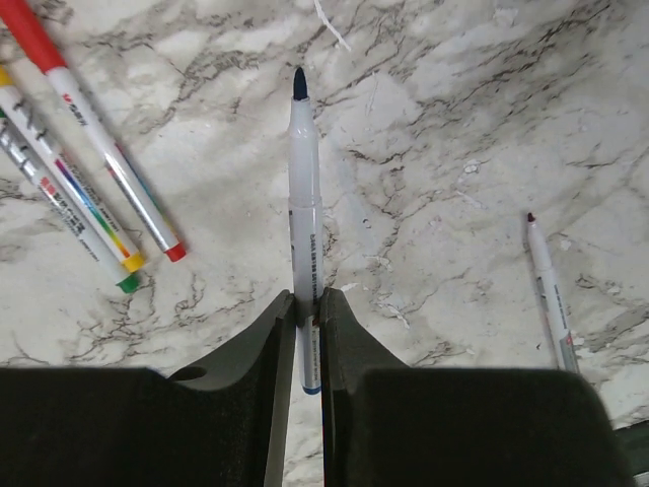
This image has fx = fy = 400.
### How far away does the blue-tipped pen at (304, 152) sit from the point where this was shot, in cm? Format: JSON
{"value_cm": 10}

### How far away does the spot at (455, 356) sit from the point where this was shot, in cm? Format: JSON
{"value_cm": 24}

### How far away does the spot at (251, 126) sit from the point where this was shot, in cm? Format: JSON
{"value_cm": 19}

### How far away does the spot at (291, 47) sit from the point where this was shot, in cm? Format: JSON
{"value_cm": 18}

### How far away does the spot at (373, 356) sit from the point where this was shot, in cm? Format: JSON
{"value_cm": 8}

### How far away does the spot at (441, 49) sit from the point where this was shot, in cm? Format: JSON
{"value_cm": 18}

